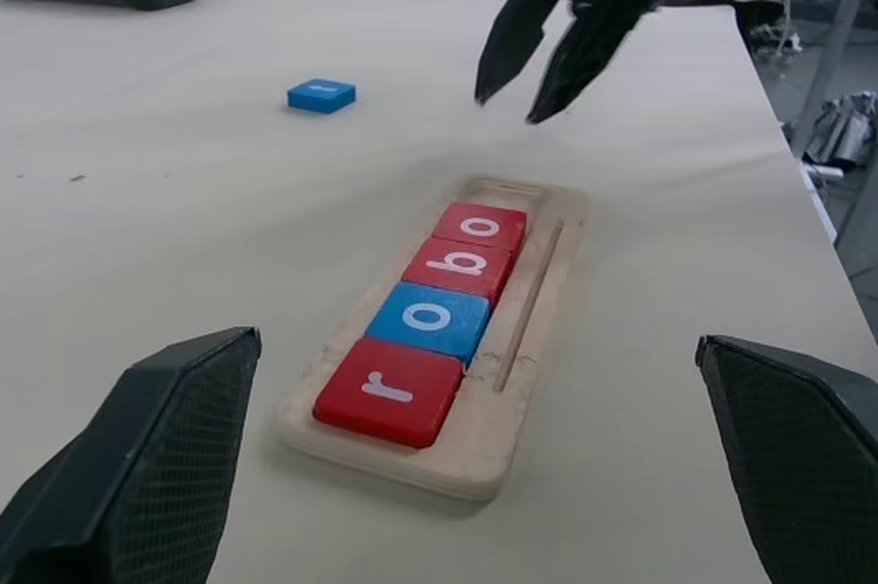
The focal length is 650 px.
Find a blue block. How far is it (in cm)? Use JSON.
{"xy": [431, 319], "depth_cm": 19.1}
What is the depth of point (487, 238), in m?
0.234
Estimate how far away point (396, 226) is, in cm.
26.3
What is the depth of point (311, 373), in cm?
17.8
